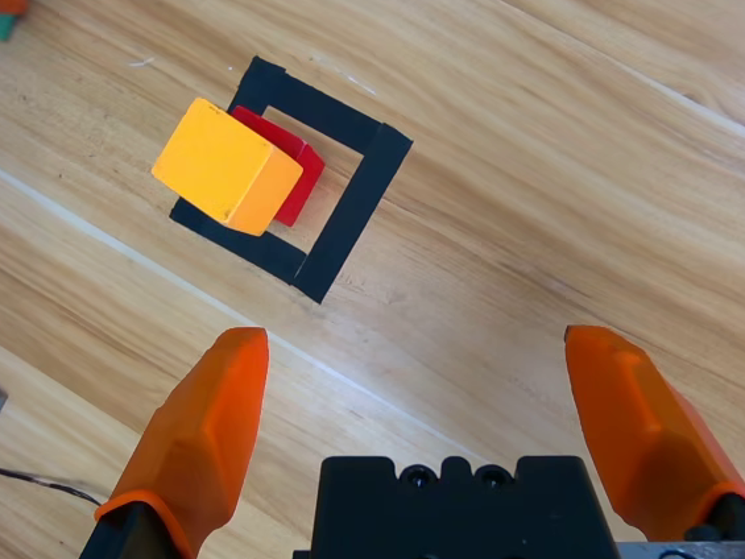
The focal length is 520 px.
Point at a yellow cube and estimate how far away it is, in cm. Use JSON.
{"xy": [216, 162], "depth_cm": 21.3}
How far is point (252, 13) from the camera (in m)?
0.29
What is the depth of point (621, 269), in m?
0.27
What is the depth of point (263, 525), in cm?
29.2
